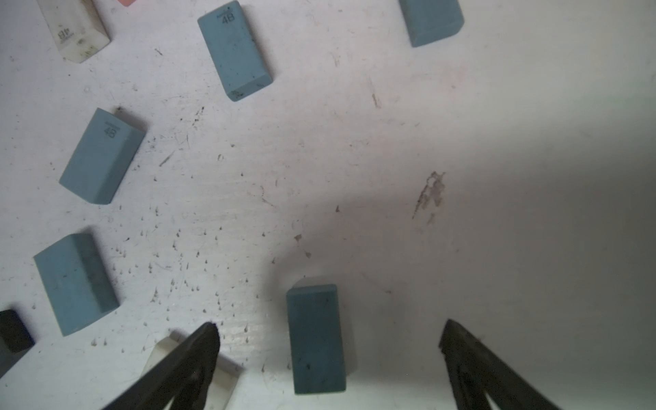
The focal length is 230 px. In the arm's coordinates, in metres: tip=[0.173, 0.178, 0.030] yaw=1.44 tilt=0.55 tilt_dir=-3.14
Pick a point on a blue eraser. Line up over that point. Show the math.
Blue eraser: pixel (316, 341)
Going straight down, the gripper lands at: (333, 320)
Offset right in the image: about -0.008 m
Offset up in the image: about -0.009 m
Image right, in the arm's axes = (cos(yaw), sin(yaw)) = (cos(1.44), sin(1.44)) = (0.130, 0.991)
Image up, in the arm's axes = (-sin(yaw), cos(yaw)) = (-0.991, 0.130)
Move = offset right * image right + offset up * image up = -0.008 * (0.130, 0.991) + (-0.009) * (-0.991, 0.130) = (0.008, -0.009) m
Goal = tip + move = (0.173, 0.178) + (0.008, -0.009) = (0.181, 0.169) m
Distance to move = sqrt(0.008^2 + (-0.009)^2) = 0.012 m
Lined up before moving (within 0.02 m)? 0.012 < 0.02, so yes
